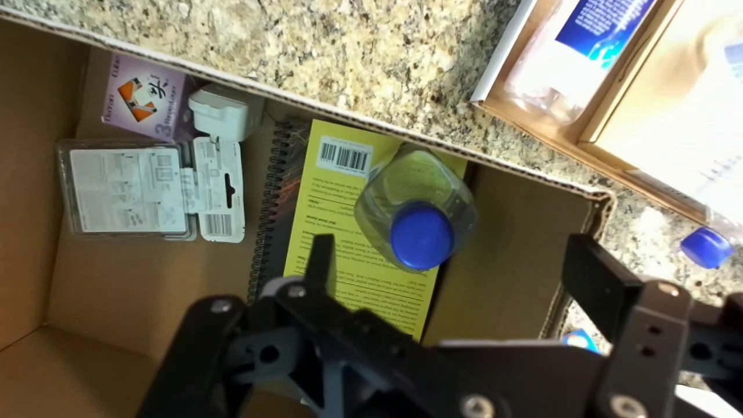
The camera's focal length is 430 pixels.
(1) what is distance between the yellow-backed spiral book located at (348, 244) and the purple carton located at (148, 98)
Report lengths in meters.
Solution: Looks like 0.204 metres.
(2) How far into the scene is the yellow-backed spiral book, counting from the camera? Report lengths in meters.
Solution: Somewhere near 0.385 metres.
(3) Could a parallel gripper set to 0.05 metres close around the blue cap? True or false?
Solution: true
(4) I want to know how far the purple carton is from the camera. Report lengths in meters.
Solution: 0.345 metres from the camera.
